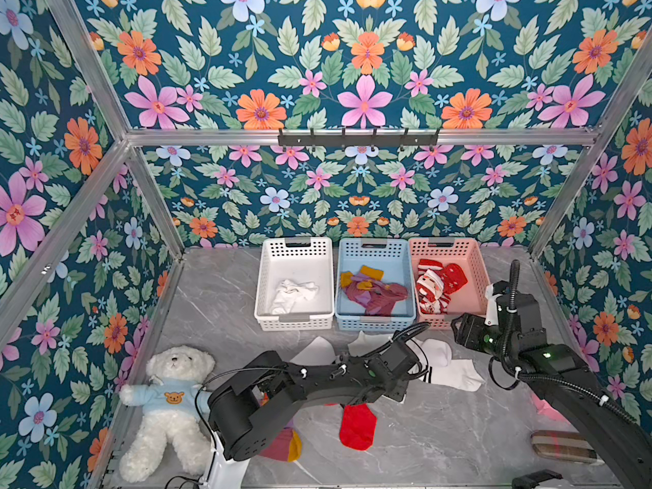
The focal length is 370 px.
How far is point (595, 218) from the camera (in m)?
0.992
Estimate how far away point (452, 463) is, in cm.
81.9
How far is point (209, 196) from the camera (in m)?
1.098
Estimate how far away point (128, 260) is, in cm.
101.4
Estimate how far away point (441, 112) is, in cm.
91.3
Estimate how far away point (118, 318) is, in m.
0.962
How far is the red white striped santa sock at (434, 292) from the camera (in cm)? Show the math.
True size ≈ 12.1 cm
Edges: (434, 270), (434, 314)
Size in pixels = 314 - 270 = 44 px
Distance from the camera = focal length * true size / size in pixels = 370 * 12.1 / 44 = 101.8 cm
